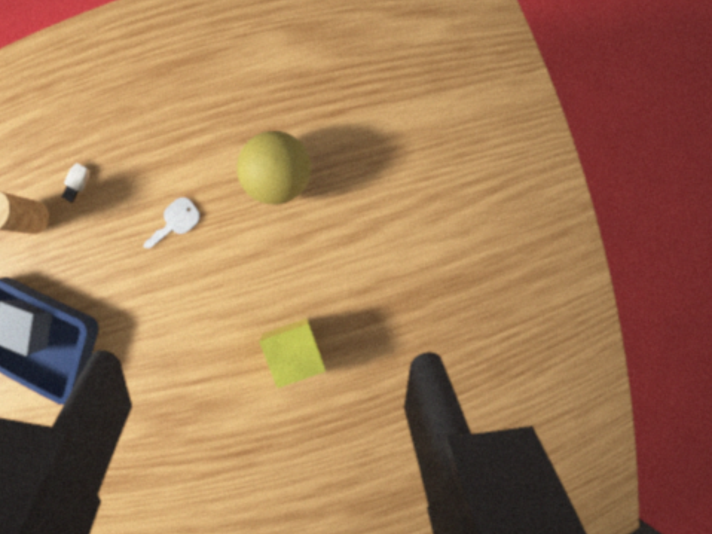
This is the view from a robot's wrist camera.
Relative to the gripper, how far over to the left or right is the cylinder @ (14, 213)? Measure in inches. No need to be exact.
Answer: 8 inches to the left.
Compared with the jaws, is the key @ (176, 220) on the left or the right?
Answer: Left.
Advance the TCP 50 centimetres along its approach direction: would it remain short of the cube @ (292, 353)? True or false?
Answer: False.
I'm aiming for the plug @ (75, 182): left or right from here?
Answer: Left.
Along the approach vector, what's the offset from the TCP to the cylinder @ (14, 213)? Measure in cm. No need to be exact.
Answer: 21 centimetres.
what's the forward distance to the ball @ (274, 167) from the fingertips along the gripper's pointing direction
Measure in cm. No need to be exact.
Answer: 23 centimetres.
